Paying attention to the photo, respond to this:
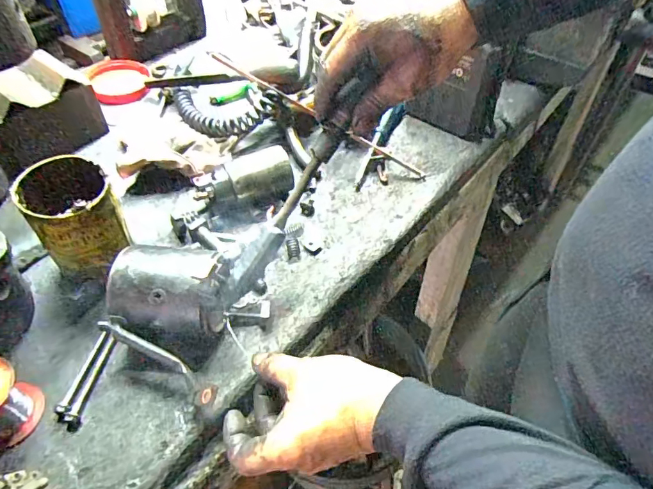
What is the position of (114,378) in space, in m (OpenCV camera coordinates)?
(-0.185, 0.117, 0.395)

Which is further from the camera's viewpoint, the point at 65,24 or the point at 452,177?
the point at 65,24

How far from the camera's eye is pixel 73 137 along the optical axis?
547 millimetres

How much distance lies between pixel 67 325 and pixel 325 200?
298 mm

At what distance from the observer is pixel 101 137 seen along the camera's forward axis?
0.568 meters

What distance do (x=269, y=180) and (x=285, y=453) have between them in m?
0.292

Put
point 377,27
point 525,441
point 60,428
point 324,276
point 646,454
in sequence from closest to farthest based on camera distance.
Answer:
point 646,454, point 525,441, point 377,27, point 60,428, point 324,276

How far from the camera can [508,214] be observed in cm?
125.0

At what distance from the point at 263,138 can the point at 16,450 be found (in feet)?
1.385

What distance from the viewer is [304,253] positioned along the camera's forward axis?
1.614ft

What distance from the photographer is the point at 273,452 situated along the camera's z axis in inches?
12.58

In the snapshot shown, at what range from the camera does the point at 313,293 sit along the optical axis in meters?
0.455

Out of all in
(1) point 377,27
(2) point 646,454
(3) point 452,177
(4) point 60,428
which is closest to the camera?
(2) point 646,454

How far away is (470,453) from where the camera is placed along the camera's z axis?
0.898ft

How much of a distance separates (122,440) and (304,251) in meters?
0.242

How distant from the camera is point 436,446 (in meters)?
0.284

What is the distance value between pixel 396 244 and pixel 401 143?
17.1cm

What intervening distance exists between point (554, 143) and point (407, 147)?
84.6cm

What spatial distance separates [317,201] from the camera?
539 millimetres

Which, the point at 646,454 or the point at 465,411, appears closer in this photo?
the point at 646,454

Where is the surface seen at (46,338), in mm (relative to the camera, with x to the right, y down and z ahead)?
(-258, 87, 418)

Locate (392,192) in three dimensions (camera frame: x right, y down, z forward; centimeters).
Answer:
(8.0, -6.3, 55.2)

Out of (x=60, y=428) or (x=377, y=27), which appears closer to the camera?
(x=377, y=27)
